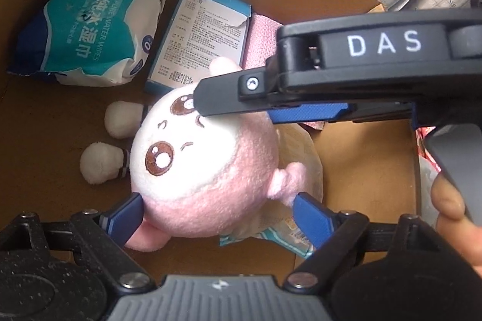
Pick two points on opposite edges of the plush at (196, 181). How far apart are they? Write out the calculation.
True size ≈ 8.0 cm
Edge pixels: (174, 89), (209, 236)
Size in the image = √((209 − 174)² + (236 − 89)²) = 151 px
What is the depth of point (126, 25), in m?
0.17
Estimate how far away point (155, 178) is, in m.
0.13
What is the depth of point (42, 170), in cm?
16.0
